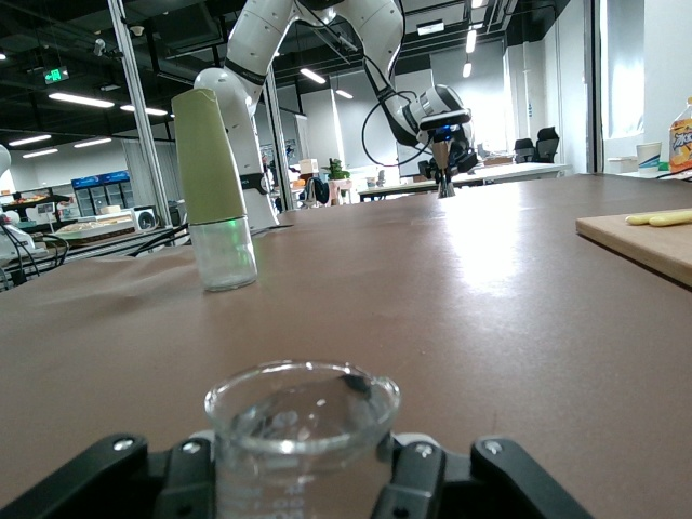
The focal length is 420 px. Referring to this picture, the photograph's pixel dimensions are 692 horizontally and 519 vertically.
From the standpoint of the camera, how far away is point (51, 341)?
0.394 metres

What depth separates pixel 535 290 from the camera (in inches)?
13.81

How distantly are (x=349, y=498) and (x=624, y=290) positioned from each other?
0.305 m

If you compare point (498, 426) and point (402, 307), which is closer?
point (498, 426)

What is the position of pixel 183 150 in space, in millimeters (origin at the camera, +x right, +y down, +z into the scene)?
(-192, -128, 483)

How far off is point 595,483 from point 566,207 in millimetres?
749

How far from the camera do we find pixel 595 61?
1.345 meters

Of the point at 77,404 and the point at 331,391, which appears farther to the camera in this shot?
the point at 77,404

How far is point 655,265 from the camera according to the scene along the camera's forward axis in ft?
1.145

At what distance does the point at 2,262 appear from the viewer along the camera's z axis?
1250mm

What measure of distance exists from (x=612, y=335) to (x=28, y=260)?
5.232ft

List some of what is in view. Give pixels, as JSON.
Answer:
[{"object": "clear glass beaker", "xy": [297, 415]}]

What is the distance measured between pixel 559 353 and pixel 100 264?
823 millimetres

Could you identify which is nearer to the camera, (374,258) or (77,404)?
(77,404)

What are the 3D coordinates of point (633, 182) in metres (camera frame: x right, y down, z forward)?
(0.715, -0.200, 1.042)

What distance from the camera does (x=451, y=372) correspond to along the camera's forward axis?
23.5cm

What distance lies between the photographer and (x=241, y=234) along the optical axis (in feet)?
1.686

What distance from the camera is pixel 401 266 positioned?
0.507m
